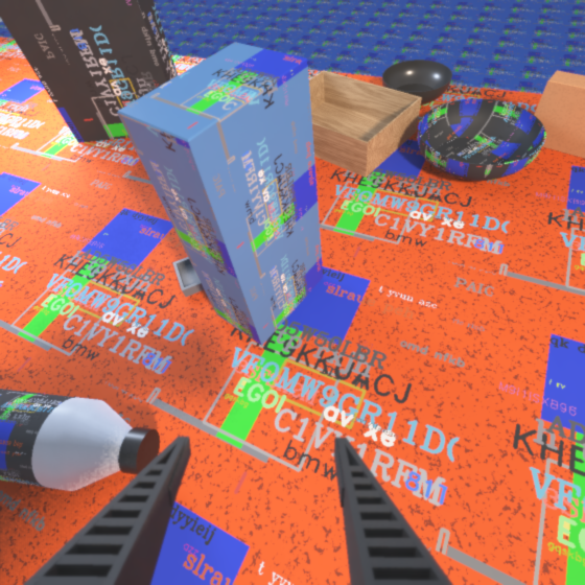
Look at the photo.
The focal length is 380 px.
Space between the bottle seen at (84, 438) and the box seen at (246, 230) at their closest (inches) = 4.1
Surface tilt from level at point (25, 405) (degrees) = 28
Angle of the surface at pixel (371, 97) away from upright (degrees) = 0
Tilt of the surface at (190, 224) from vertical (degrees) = 0
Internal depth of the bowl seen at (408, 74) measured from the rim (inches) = 1.1
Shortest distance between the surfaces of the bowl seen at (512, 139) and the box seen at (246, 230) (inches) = 7.2
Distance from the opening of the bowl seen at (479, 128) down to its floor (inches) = 1.4
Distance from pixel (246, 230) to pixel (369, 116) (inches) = 15.0
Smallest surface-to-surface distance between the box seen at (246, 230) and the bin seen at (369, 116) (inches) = 6.0
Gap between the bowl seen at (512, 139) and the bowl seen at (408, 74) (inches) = 2.0
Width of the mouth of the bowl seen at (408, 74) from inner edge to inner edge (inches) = 3.6
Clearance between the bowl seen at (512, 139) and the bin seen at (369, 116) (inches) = 0.7
